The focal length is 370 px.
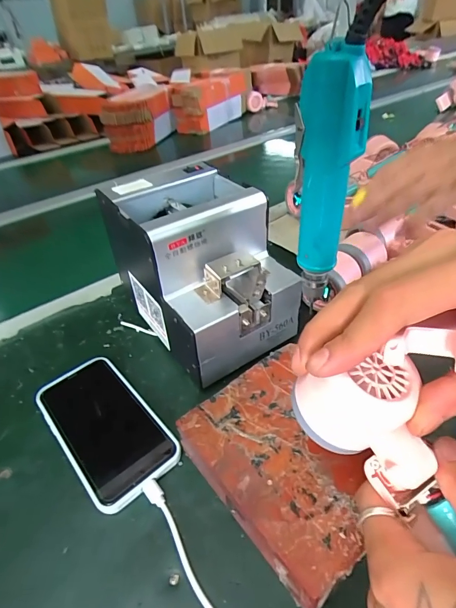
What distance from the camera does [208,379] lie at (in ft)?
1.126

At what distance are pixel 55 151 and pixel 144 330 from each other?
846 mm

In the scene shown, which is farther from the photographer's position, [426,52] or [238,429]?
[426,52]

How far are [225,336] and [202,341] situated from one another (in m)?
0.026

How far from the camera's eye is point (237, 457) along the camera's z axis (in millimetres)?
258

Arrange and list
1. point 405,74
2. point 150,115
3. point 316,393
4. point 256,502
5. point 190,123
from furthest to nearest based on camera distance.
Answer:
point 405,74 → point 190,123 → point 150,115 → point 256,502 → point 316,393

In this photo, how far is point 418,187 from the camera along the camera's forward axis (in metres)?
0.348

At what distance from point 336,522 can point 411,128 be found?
149.7 centimetres

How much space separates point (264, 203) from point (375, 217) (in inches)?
4.45

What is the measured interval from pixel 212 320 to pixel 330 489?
0.150 m

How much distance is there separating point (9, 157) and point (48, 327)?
76.4 centimetres

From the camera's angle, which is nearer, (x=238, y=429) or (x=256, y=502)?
(x=256, y=502)

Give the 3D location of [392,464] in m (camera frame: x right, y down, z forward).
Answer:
(0.085, 0.083, 0.189)

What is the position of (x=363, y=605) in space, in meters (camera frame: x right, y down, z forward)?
(0.082, 0.182, 0.221)

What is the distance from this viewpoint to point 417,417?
18.5 centimetres

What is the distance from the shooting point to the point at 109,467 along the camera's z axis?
0.288 m

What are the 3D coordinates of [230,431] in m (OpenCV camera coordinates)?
(0.002, 0.095, 0.272)

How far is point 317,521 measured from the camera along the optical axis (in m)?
0.223

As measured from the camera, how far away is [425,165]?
1.142ft

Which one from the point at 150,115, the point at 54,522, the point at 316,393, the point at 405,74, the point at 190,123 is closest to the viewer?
the point at 316,393

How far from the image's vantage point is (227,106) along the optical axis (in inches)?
41.03

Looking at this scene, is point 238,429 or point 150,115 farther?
point 150,115

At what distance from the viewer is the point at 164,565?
0.244m
